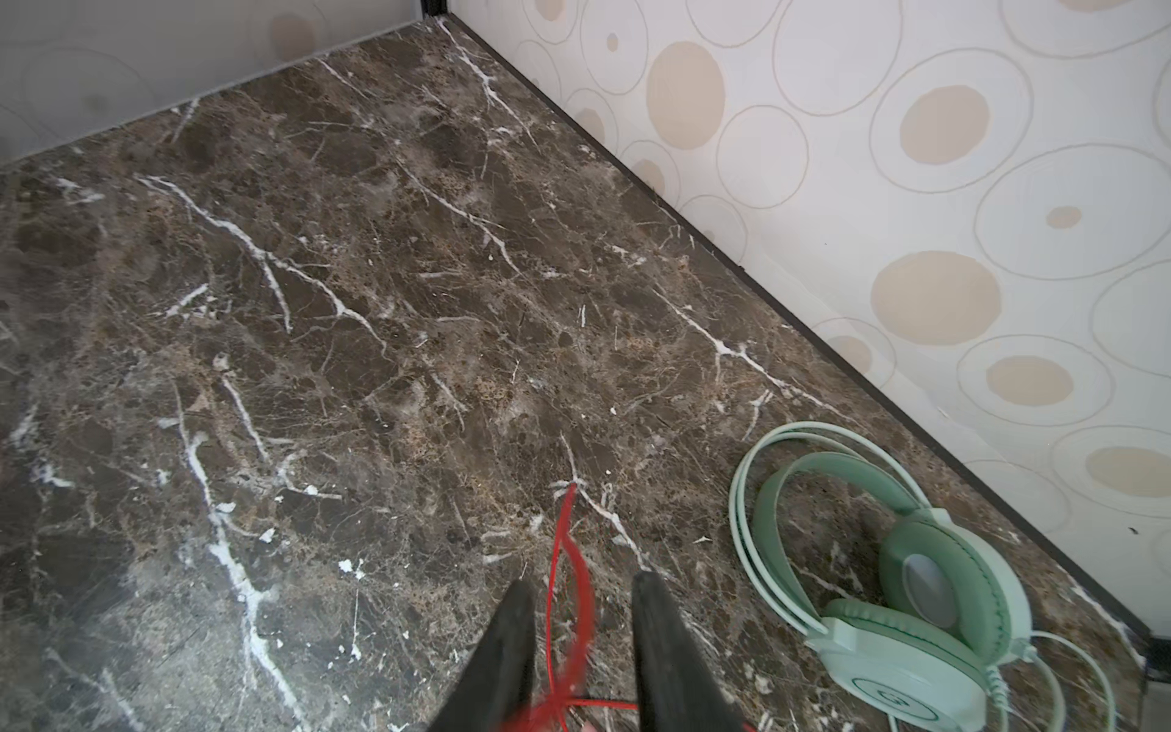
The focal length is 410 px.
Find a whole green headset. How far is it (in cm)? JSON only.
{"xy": [916, 654], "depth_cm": 27.7}
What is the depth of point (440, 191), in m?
0.47
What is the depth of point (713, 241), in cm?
55.3
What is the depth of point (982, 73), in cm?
30.6
